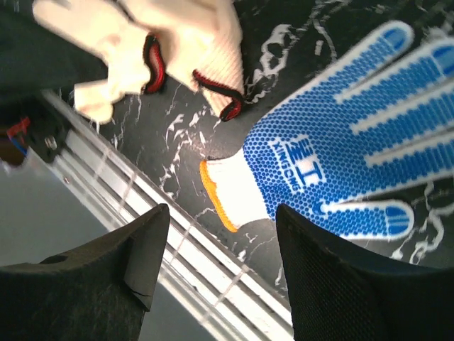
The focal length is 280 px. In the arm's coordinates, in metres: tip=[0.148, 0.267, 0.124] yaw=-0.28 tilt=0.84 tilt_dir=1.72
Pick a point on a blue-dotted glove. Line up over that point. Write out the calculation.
Blue-dotted glove: pixel (366, 131)
Going straight down, the gripper lands at: (274, 183)
Offset right in the image ≈ 0.069 m
Offset up in the image ≈ 0.045 m
Image right, in the arm's axes = (cos(yaw), sin(yaw)) = (cos(-0.28), sin(-0.28)) = (0.961, -0.276)
Image up, in the arm's axes = (-sin(yaw), cos(yaw)) = (0.276, 0.961)
Move = offset right * image right + offset up * image up = 0.069 * (0.961, -0.276) + 0.045 * (0.276, 0.961) = (0.079, 0.024) m
Target = tip + move = (0.148, 0.267) + (0.079, 0.024) = (0.227, 0.291) m
Distance to move = sqrt(0.079^2 + 0.024^2) = 0.083 m
Already lined up (within 0.02 m)? 0.083 >= 0.02, so no
